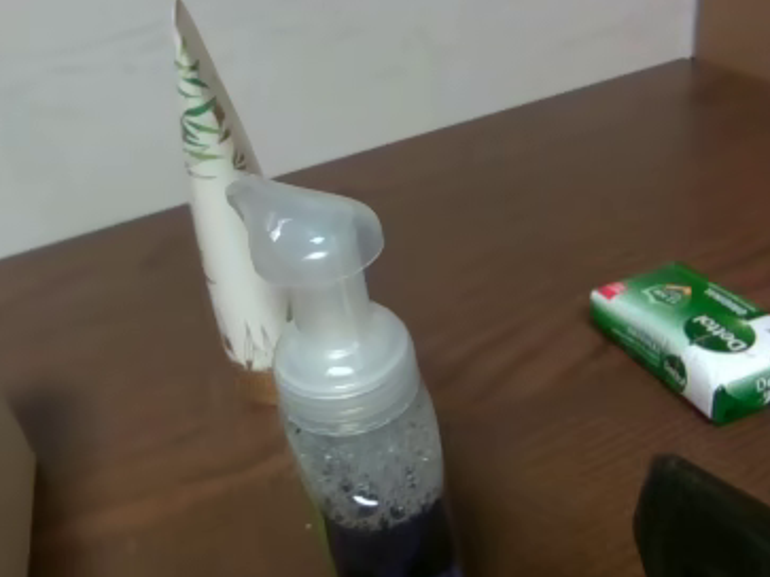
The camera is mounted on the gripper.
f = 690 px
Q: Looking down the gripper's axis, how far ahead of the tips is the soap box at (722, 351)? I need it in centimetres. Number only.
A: 18.4
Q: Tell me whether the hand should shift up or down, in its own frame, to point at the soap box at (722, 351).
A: down
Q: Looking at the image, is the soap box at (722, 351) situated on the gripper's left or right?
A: right
